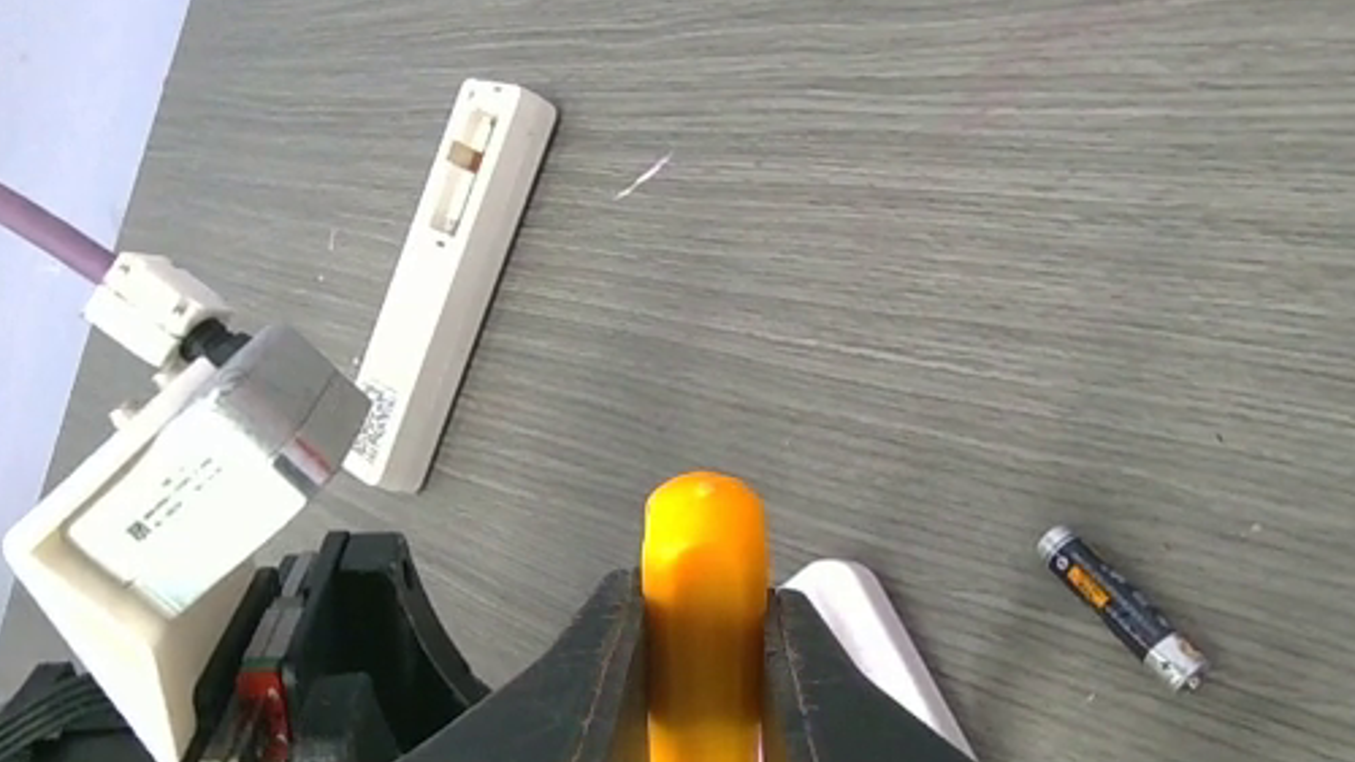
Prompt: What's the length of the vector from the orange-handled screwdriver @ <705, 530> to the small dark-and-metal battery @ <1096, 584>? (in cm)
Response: ~12.7 cm

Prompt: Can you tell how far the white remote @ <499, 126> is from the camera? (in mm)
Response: Roughly 365 mm.

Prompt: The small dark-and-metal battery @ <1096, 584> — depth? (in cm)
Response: 22.4 cm.

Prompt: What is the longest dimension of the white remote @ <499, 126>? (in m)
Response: Around 0.146 m long.

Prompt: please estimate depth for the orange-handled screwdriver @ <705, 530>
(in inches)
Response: It's about 5.0 in away.

